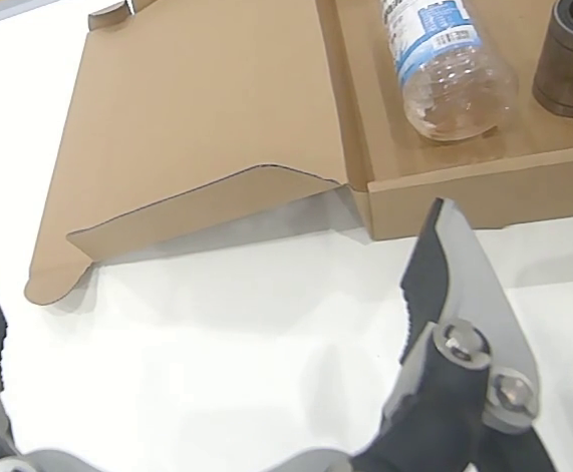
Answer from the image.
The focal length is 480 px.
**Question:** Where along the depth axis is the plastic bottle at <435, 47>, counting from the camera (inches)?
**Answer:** around 12 in

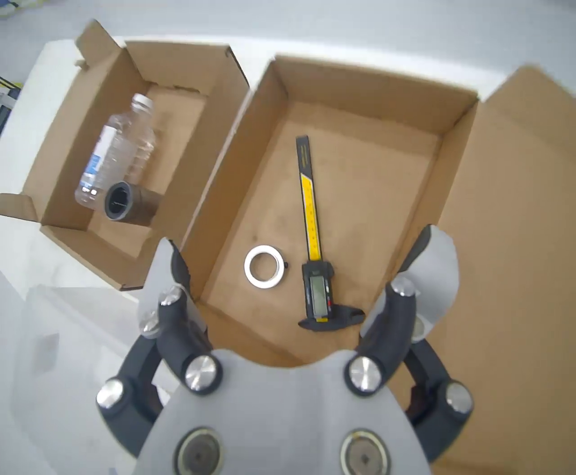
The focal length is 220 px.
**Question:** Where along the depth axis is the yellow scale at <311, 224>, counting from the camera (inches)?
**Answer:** around 10 in

